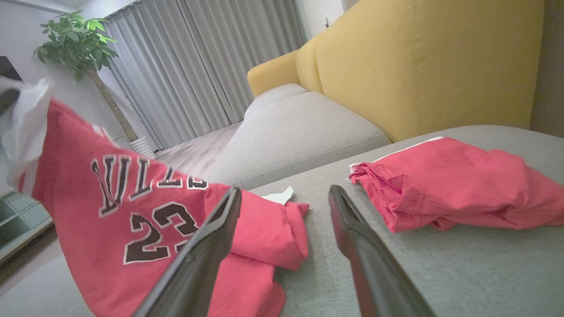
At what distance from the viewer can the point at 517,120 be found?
477mm

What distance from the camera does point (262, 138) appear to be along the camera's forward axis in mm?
735

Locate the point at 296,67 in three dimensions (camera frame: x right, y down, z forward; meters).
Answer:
(0.159, -1.236, 2.467)

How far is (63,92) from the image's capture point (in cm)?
239.7

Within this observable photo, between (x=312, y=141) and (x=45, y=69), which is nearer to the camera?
(x=312, y=141)

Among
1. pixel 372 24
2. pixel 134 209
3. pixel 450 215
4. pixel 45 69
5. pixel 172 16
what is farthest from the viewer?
pixel 172 16

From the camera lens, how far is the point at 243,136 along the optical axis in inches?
34.54

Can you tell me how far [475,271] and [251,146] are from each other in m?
0.62

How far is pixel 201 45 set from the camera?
314.4 centimetres

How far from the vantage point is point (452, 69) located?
16.88 inches

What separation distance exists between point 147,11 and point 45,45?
4.382ft

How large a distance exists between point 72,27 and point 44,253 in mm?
2523

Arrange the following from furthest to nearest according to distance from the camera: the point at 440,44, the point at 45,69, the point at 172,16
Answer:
the point at 172,16 → the point at 45,69 → the point at 440,44

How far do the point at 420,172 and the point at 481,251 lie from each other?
3.44 inches

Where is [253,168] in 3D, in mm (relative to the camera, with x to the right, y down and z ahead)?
(-79, -20, 596)

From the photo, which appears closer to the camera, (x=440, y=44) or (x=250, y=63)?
(x=440, y=44)

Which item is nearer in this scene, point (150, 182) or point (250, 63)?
point (150, 182)

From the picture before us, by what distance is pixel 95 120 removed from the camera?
2.70 m

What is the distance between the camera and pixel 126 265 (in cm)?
20.8

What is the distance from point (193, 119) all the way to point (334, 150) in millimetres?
3534

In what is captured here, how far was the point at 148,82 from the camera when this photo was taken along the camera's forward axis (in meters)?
3.32

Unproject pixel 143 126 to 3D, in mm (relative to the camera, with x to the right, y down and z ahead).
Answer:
(-2306, -819, 3567)

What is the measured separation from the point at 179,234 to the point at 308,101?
1018mm
